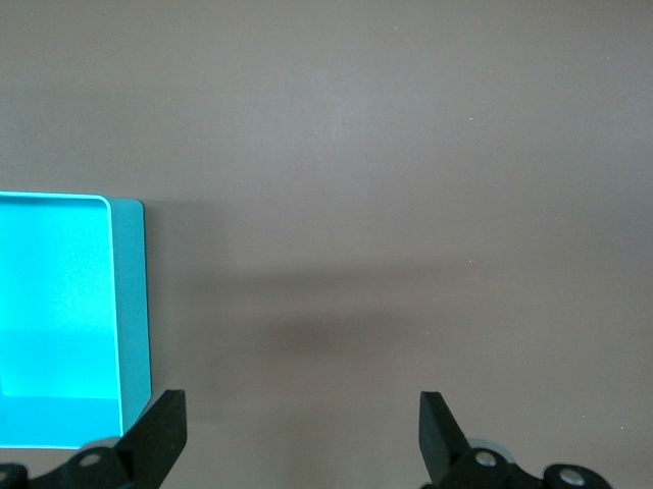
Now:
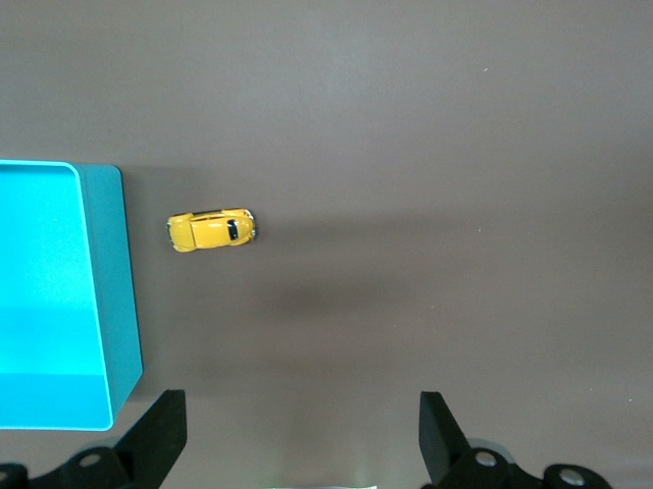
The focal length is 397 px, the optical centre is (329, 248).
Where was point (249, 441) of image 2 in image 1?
[252, 467]
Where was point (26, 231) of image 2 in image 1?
[53, 260]
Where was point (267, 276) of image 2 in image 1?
[274, 304]
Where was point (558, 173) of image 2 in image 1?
[542, 210]
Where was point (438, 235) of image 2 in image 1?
[433, 267]
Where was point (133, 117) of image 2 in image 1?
[157, 158]
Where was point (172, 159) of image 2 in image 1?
[191, 195]
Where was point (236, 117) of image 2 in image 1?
[249, 159]
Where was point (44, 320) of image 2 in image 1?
[63, 344]
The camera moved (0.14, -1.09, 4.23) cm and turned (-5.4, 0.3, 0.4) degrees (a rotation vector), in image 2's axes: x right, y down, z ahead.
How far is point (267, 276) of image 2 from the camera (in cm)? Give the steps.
In image 1: (274, 304)
Lens distortion: small
With the camera's turn undone = (274, 304) rotated by (5.4, -0.3, -0.4) degrees = (273, 267)
Disparity in y = 267 - 276 = -9 px, too small to triangulate
Estimated depth ≈ 53.6 cm
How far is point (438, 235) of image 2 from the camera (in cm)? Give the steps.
In image 1: (433, 267)
Lens distortion: small
With the camera's turn undone = (433, 267) rotated by (5.4, -0.3, -0.4) degrees = (431, 229)
Disparity in x = 431 - 438 = -7 px, too small to triangulate
Estimated depth ≈ 52.1 cm
